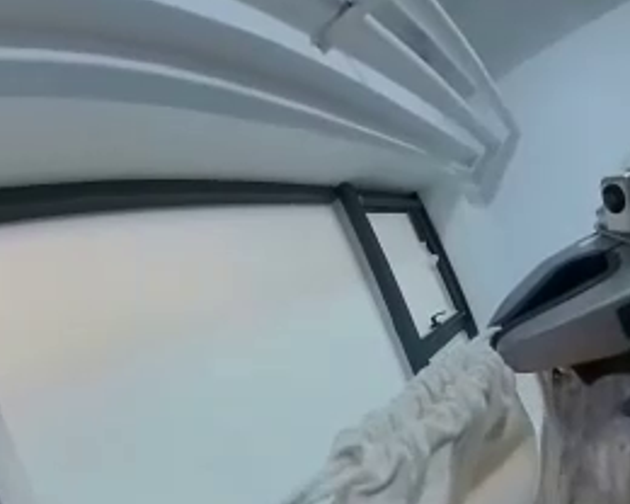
Question: What distance separates the surface at 524,76 from the camera?
[a] 151.2 cm [b] 289.5 cm
Answer: b

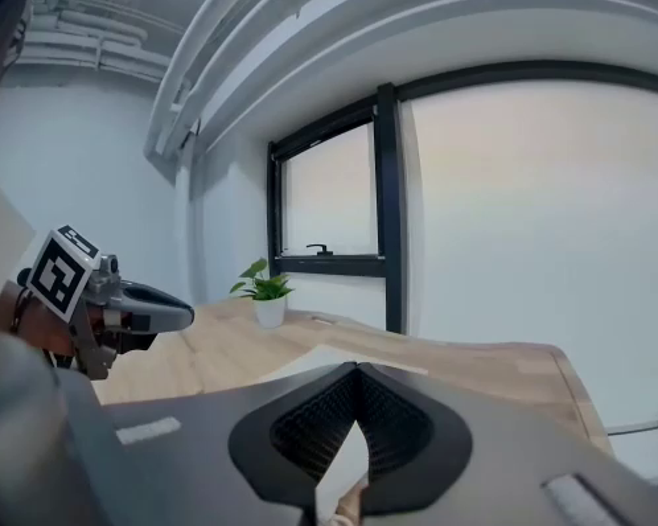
Question: What distance separates the surface at 312,226 from the camera?
[a] 121.8 cm [b] 460.1 cm [c] 62.7 cm [d] 236.7 cm
Answer: a

